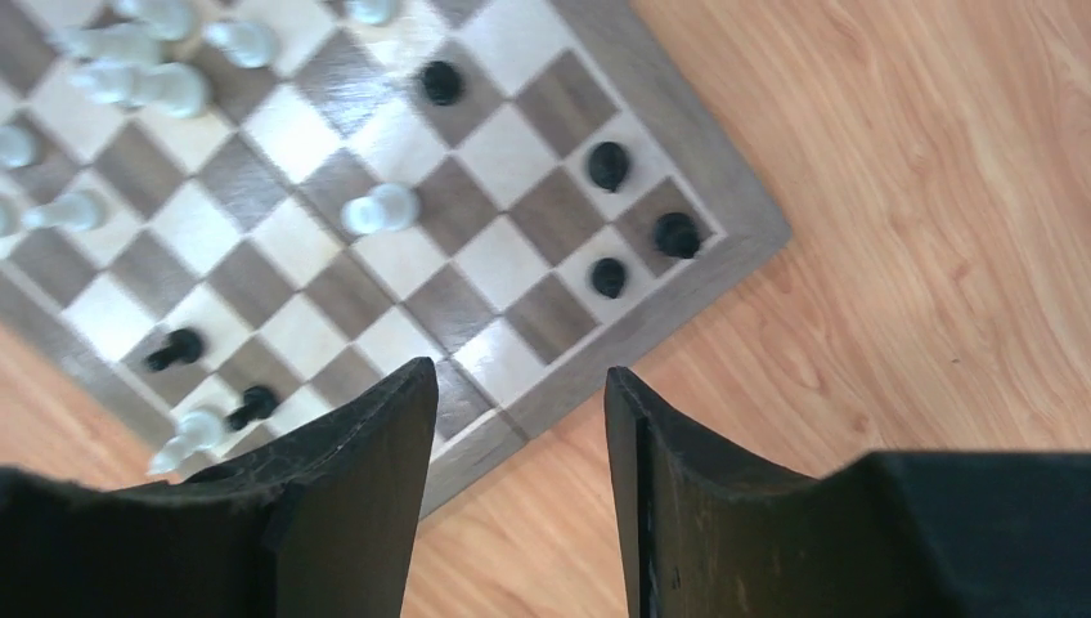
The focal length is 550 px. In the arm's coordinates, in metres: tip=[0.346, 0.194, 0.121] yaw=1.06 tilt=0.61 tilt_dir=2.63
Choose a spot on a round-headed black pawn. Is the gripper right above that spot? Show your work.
Round-headed black pawn: at (676, 234)
Going straight down, the gripper lands at: (527, 296)
Gap right in the picture: about 0.058 m
Gap up in the picture: about 0.027 m
Picture right, in the arm's axes = (cos(yaw), sin(yaw)) = (cos(1.06), sin(1.06)) = (0.489, 0.872)
Picture up, in the arm's axes = (-sin(yaw), cos(yaw)) = (-0.872, 0.489)
Move = gap right * picture right + gap up * picture up = 0.058 * (0.489, 0.872) + 0.027 * (-0.872, 0.489) = (0.005, 0.064) m
Goal = tip + move = (0.346, 0.194) + (0.005, 0.064) = (0.351, 0.258) m
Length of the move = sqrt(0.005^2 + 0.064^2) = 0.064 m
Lined up (within 0.02 m)? 0.064 >= 0.02, so no
